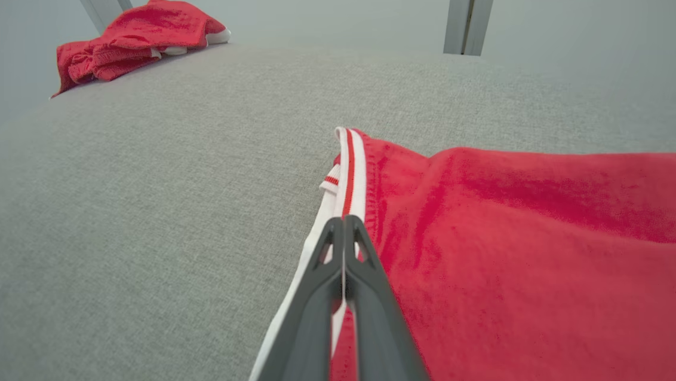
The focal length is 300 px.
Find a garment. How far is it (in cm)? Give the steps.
Pixel: (164, 26)
Edges: (57, 64), (206, 14)
Apparent size = sqrt((206 - 57)^2 + (64 - 14)^2) = 157 px
Real size ≈ 22.4 cm
Depth = focal length * real size / apparent size = 300 * 22.4 / 157 = 42.8 cm
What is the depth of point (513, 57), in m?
0.566
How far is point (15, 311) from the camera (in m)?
0.174
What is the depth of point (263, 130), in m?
0.247
